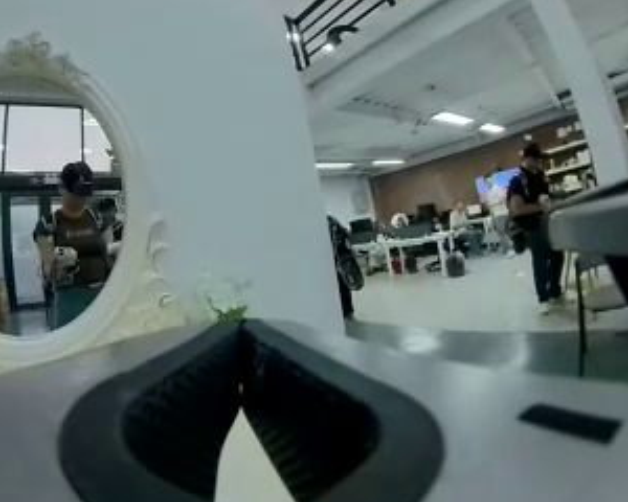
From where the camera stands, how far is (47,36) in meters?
0.433

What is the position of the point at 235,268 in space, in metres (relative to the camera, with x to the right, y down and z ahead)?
(-0.204, 0.052, 0.829)

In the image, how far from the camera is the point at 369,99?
3751 mm

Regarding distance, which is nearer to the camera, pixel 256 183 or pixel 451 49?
pixel 256 183

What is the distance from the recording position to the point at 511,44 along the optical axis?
2.650m

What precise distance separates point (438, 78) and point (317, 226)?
3.437m

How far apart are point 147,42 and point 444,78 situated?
152.51 inches

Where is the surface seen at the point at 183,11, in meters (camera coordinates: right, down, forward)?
(-0.376, -0.724, 0.709)

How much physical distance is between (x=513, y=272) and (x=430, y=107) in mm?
2684

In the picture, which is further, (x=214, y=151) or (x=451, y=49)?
(x=451, y=49)

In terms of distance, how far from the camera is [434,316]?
140.33 inches

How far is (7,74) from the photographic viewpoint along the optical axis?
1.281ft

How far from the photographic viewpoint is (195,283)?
2.345ft

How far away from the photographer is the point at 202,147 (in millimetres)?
760

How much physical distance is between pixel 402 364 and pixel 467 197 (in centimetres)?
683.0

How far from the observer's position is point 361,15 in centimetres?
278.3

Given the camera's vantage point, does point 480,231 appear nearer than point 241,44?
No

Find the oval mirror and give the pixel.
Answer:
[21, 220]
